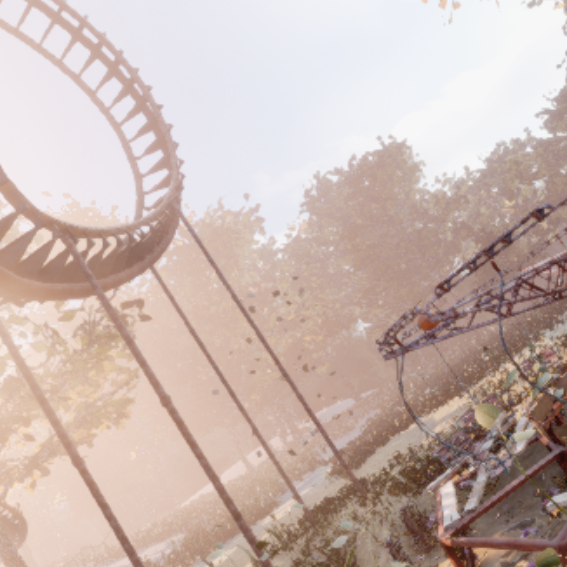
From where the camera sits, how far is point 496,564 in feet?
31.3

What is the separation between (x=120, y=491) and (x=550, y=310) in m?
50.5

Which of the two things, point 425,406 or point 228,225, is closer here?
point 425,406

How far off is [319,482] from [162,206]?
18626mm

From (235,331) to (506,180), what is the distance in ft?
130

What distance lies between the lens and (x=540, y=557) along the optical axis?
3.69m

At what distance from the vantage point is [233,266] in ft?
261

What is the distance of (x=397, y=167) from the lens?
68161 millimetres

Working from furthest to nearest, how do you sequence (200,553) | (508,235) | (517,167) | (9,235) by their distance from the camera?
(517,167), (200,553), (9,235), (508,235)

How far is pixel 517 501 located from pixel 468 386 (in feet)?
52.0

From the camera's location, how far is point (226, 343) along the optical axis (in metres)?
65.0

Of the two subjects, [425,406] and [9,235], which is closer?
[9,235]

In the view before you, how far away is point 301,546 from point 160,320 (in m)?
52.7

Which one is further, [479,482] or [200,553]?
[200,553]

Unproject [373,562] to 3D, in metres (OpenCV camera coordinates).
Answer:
(2.30, 7.09, 13.44)

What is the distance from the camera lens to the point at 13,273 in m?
10.4

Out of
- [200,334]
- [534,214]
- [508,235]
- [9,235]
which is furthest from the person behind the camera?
[200,334]

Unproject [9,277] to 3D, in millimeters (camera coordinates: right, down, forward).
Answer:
(-4633, -49, 10167)

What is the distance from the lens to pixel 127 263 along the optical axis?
1649 cm

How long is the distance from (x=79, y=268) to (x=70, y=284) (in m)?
0.39

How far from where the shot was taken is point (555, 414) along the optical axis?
11.7 metres

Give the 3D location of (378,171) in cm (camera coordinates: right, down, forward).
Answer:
(1153, -1299, 6587)

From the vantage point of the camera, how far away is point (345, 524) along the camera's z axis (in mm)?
6861
